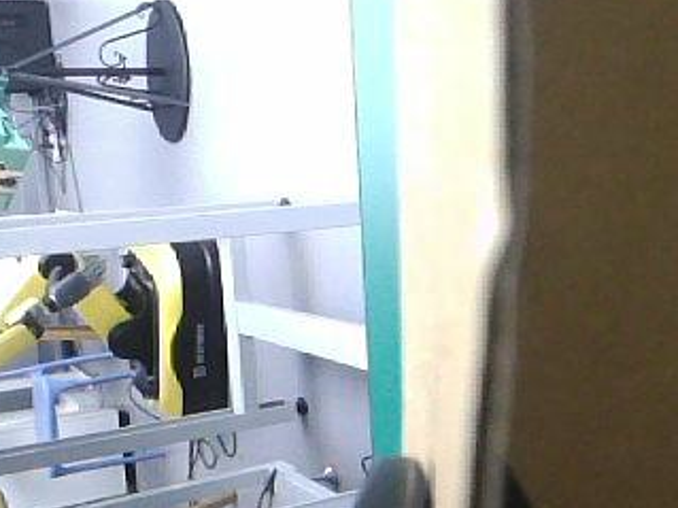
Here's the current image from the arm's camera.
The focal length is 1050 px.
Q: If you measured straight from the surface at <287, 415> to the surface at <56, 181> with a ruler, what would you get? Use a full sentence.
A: Going straight from the surface at <287, 415> to the surface at <56, 181> covers 2.82 m.
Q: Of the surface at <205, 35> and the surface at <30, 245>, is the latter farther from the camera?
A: no
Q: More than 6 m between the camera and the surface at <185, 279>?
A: no
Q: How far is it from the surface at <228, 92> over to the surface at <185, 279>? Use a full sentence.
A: The vector from the surface at <228, 92> to the surface at <185, 279> has a length of 0.55 m.
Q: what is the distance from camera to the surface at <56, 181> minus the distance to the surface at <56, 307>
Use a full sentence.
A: Relative to the camera, the surface at <56, 181> is deeper than the surface at <56, 307> by 1.80 m.
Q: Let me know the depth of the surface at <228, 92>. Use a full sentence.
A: The distance from the camera to the surface at <228, 92> is 3.01 m.
